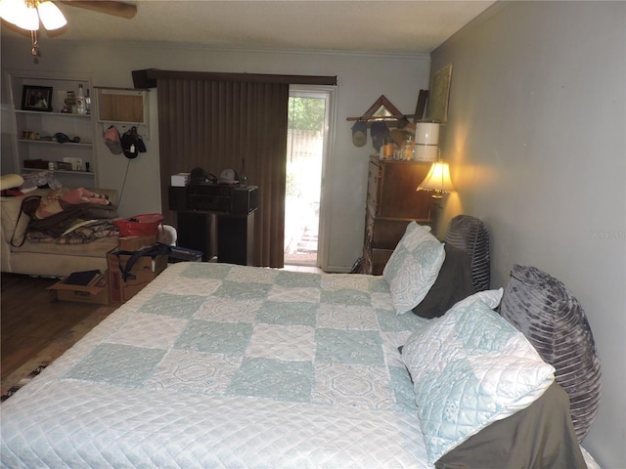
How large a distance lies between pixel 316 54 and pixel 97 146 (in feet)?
8.26

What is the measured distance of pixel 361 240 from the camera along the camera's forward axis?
16.4 ft

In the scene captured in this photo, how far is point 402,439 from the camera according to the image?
4.41 ft

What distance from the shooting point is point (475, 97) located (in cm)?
298

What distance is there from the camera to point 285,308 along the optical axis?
87.9 inches

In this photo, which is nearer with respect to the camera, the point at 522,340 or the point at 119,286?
the point at 522,340

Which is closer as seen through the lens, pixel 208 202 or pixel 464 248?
pixel 464 248

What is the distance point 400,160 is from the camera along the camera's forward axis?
354 centimetres

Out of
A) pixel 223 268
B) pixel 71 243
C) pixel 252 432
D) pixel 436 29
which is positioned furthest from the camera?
pixel 71 243

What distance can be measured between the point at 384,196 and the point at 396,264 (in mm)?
1115

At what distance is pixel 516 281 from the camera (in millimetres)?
1629

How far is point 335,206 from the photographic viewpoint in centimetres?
490

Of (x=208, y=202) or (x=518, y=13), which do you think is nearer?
(x=518, y=13)

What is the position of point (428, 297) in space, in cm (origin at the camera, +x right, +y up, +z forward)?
(57, -31, 223)

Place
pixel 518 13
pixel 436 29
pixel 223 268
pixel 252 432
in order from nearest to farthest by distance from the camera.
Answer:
pixel 252 432 → pixel 518 13 → pixel 223 268 → pixel 436 29

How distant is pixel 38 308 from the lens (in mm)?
3502

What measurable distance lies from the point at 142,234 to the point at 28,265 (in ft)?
3.47

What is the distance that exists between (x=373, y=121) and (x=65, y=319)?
3.27 meters

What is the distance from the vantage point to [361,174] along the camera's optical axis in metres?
4.80

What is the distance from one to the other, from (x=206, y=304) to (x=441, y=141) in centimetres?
250

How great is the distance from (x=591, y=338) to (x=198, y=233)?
3.81m

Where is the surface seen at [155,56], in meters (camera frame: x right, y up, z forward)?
(-1.60, 1.81, 4.64)

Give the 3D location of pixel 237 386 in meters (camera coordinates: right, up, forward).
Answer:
(-0.26, -0.52, 1.56)
